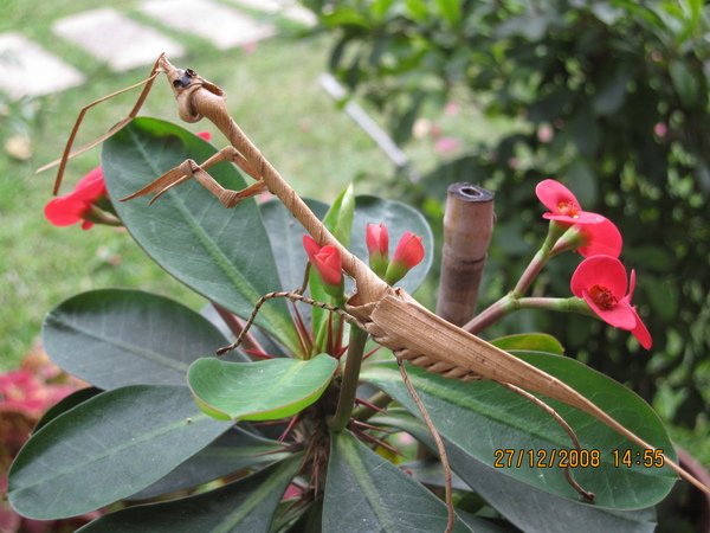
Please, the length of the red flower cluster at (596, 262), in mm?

68

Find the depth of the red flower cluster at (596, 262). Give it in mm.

421

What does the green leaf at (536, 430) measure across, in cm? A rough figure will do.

5

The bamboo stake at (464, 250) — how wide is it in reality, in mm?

17

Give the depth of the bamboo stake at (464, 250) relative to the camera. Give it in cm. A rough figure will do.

47

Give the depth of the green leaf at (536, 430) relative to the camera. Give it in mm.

444

